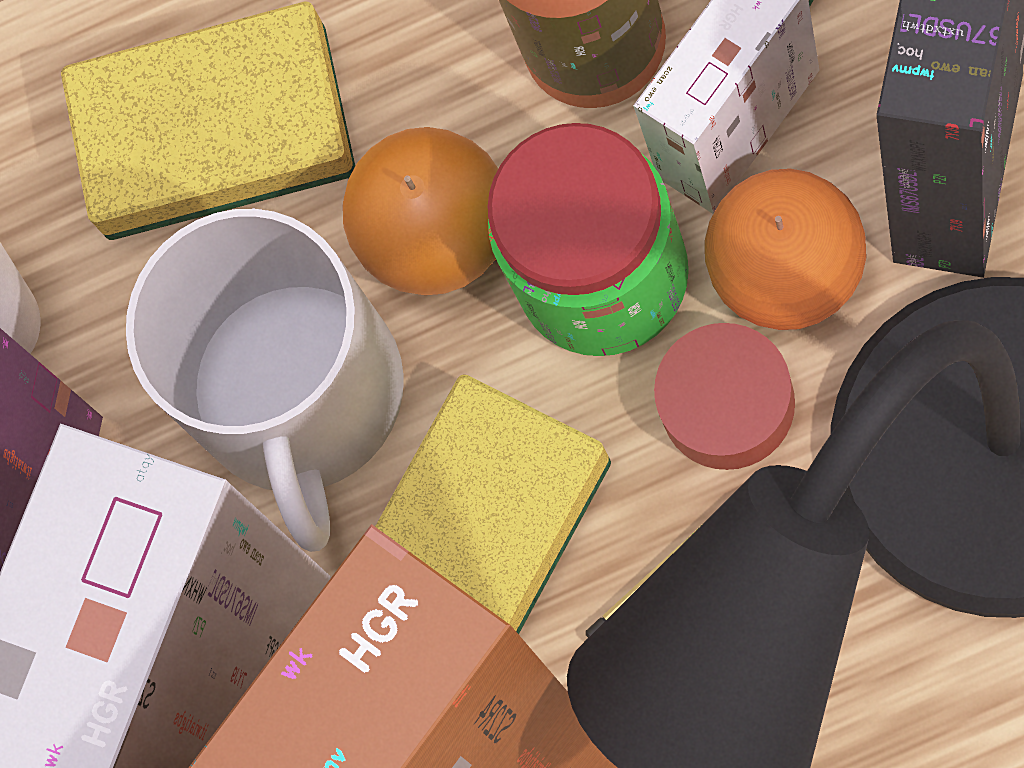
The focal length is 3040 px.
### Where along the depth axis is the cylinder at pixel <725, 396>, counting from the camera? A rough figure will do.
1168 millimetres

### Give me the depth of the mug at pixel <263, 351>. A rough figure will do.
1223 millimetres

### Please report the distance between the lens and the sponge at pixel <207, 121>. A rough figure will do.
1228 millimetres

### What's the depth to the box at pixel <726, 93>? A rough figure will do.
1133 millimetres

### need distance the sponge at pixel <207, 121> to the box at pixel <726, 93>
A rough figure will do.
224 millimetres

